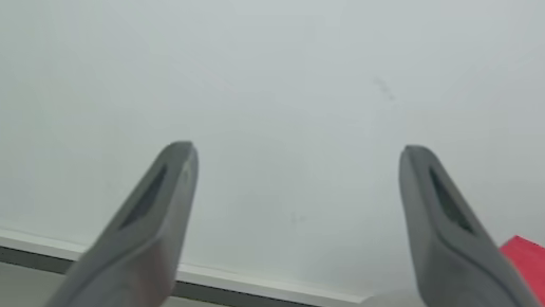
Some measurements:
From the viewpoint of this photo, the spot at [21, 218] is 32.4 inches away.
In terms of distance to the camera, between the spot at [511, 43] and the spot at [41, 70] the larger belongs to the spot at [41, 70].
The scene depth at the spot at [523, 101] is 23.2 inches.
The distance of the spot at [523, 101] from the spot at [511, 43] is about 2.9 inches.
Weighing the spot at [17, 239] against the spot at [534, 70] for camera distance, the nearer is the spot at [534, 70].
